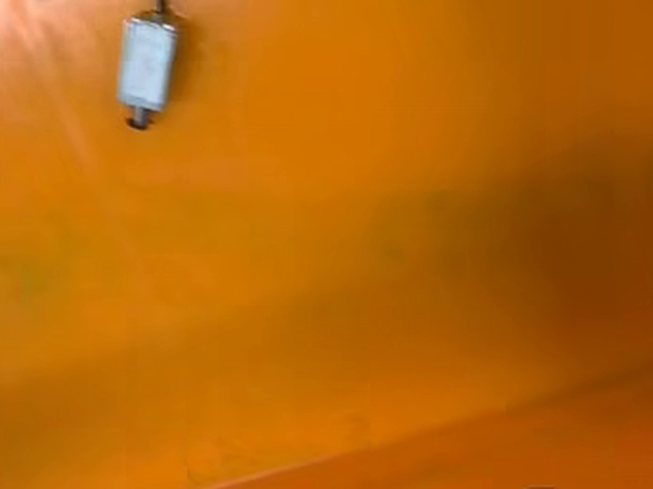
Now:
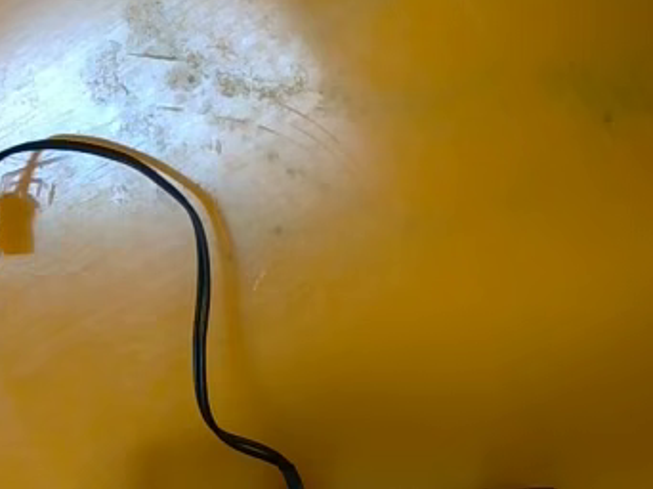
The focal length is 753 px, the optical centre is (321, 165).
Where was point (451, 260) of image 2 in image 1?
out of view
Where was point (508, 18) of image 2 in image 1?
out of view
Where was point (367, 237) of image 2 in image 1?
out of view
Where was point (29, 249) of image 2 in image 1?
out of view
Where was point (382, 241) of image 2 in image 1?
out of view
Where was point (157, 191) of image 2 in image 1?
out of view
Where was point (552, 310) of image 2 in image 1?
out of view
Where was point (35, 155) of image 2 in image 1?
out of view
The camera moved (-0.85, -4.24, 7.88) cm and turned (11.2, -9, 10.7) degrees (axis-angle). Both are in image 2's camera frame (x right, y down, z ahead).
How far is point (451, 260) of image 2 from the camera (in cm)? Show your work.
In image 1: out of view, so can't triangulate
Depth ≈ 9.9 cm
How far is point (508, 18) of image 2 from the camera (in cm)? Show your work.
In image 1: out of view, so can't triangulate
Depth ≈ 9.5 cm
